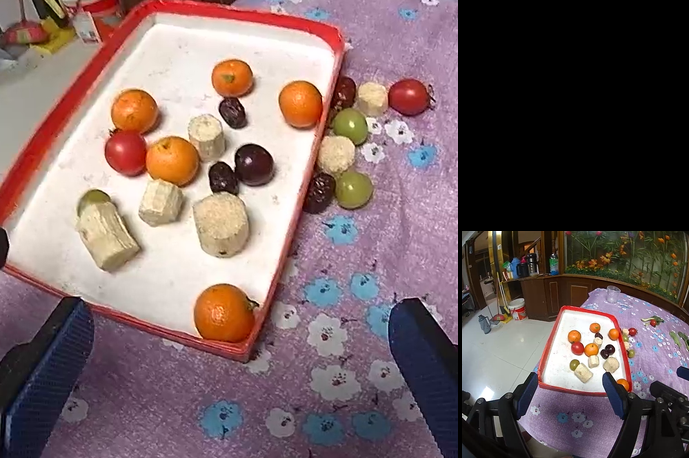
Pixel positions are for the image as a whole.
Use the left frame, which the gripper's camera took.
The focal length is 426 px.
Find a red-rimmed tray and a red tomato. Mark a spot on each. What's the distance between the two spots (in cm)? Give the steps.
Red-rimmed tray: pixel (52, 143), depth ≈ 31.8 cm
Red tomato: pixel (126, 154), depth ≈ 29.1 cm
Offset across the image ≈ 7.2 cm
Depth offset = 31.8 - 29.1 = 2.7 cm
Total distance = √(offset across the image² + depth offset²) = √(7.2² + 2.7²) = 7.7 cm
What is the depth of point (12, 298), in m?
0.26
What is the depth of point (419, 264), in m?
0.25
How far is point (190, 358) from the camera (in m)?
0.23
